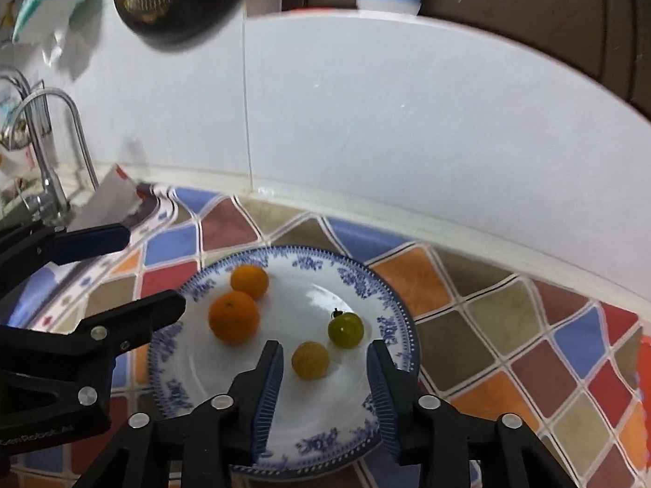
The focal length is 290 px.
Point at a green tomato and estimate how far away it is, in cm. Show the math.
Pixel: (345, 330)
Edges: (327, 330), (364, 330)
Apparent span = 364 − 327 = 37 px
Physical span ≈ 2.8 cm
Distance from the camera = focal length × physical span ÷ apparent span = 290 × 2.8 ÷ 37 = 21.9 cm
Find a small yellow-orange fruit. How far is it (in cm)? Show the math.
Pixel: (310, 360)
Edges: (310, 341), (310, 381)
Apparent span = 381 − 341 = 40 px
Physical span ≈ 2.8 cm
Distance from the camera = focal length × physical span ÷ apparent span = 290 × 2.8 ÷ 40 = 20.3 cm
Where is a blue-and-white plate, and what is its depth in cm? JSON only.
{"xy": [301, 304], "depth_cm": 25.8}
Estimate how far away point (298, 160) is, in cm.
28.7
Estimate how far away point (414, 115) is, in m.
0.215
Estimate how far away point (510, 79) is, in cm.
15.7
